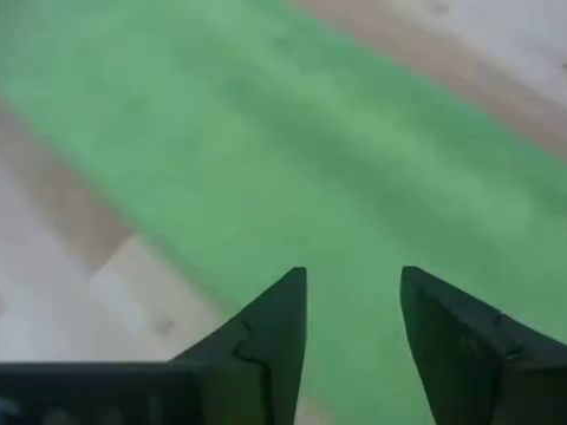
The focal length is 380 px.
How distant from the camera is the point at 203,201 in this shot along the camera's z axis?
20.1 cm

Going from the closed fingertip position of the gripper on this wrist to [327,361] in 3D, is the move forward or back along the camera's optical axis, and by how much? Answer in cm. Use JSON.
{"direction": "forward", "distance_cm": 5.8}

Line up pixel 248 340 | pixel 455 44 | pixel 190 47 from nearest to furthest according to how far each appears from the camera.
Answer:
1. pixel 248 340
2. pixel 455 44
3. pixel 190 47

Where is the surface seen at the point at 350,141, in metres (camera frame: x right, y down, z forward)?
(0.034, -0.036, 0.190)

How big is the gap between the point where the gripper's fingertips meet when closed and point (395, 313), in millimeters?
68

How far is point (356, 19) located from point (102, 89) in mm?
155

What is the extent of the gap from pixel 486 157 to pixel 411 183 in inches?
1.44

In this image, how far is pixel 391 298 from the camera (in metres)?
0.166

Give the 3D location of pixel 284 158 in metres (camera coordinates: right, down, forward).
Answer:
(0.001, -0.027, 0.197)

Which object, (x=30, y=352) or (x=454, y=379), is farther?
(x=30, y=352)

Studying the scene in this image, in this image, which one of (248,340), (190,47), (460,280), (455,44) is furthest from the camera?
(190,47)

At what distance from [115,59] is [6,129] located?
79 millimetres

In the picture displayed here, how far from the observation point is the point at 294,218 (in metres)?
0.187

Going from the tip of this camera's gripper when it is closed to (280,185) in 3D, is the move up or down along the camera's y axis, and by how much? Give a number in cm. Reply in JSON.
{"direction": "up", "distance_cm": 3.2}

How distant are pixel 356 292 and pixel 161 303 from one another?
95 mm

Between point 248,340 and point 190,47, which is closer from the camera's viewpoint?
point 248,340

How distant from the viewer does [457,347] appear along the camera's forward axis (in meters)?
0.070

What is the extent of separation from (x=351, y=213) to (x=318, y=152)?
3.6cm

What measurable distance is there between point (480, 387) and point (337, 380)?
4.30 inches

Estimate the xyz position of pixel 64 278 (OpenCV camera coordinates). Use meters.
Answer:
(-0.114, 0.034, 0.210)

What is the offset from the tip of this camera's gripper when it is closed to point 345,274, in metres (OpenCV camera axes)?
(0.008, 0.009, 0.066)

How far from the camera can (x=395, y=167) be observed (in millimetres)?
181

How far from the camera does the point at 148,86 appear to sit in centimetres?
23.0

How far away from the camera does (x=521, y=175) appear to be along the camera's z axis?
16.5 centimetres

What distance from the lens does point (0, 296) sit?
21.7cm

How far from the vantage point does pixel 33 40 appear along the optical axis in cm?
26.3

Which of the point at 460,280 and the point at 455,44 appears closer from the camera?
the point at 460,280
